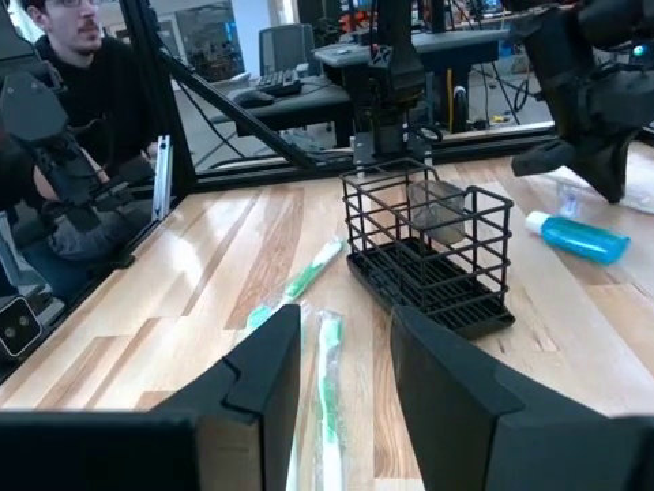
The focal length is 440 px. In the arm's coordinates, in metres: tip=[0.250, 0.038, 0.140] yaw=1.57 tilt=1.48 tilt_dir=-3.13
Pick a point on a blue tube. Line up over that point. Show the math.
Blue tube: at (593, 243)
Going straight down, the gripper lands: below the image
Error right in the image ≈ 0.231 m
Error up in the image ≈ 0.272 m
Image right, in the arm's axes = (cos(yaw), sin(yaw)) = (cos(1.57), sin(1.57)) = (0.001, 1.000)
Image up, in the arm's axes = (-sin(yaw), cos(yaw)) = (-1.000, 0.001)
Move = error right × image right + error up × image up = 0.231 × (0.001, 1.000) + 0.272 × (-1.000, 0.001) = (-0.272, 0.231) m
Target = tip + move = (0.250, 0.038) + (-0.272, 0.231) = (-0.022, 0.269) m
Length of the move = √((-0.272)² + 0.231²) = 0.357 m
Lined up before the move (within 0.02 m)? 0.357 ≥ 0.02, so no
